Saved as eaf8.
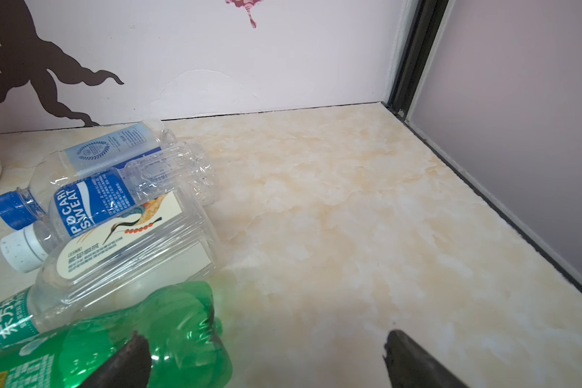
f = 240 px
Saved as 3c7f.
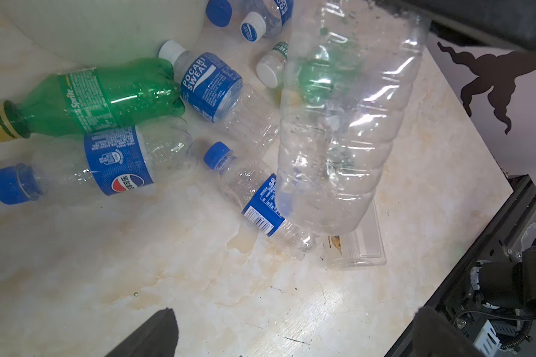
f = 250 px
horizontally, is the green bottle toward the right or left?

left

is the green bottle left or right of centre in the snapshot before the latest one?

left

